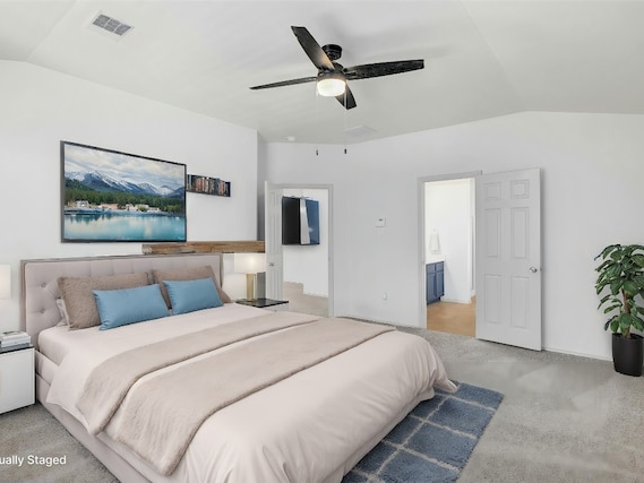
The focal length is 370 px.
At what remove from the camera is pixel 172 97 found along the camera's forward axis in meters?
3.86

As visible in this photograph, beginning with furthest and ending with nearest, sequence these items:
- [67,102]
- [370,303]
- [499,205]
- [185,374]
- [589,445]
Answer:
[370,303]
[499,205]
[67,102]
[589,445]
[185,374]

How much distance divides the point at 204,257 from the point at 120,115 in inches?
65.6

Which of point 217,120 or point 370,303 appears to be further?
point 370,303

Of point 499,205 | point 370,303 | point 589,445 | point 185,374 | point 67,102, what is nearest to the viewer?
point 185,374

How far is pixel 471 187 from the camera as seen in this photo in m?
6.85

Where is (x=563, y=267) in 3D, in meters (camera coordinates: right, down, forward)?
(2.63, 0.28, 4.03)

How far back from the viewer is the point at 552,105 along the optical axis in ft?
12.6

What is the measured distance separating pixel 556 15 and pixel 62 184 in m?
3.93

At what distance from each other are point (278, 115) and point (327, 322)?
266cm

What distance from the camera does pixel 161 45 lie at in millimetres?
2859

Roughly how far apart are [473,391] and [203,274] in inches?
110

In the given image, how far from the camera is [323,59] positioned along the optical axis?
94.9 inches

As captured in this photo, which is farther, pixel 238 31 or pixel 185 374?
pixel 238 31

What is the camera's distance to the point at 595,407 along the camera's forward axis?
9.08ft

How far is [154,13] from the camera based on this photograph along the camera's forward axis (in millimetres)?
2452

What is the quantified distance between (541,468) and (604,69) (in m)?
2.86

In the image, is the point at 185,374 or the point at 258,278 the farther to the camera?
the point at 258,278

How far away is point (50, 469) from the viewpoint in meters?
2.08

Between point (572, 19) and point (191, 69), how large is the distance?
2.86m

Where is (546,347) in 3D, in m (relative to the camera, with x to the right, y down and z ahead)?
(2.50, 1.19, 4.12)

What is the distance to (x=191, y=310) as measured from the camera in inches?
137

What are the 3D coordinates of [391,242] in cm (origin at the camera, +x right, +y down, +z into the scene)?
(101, 2, 540)
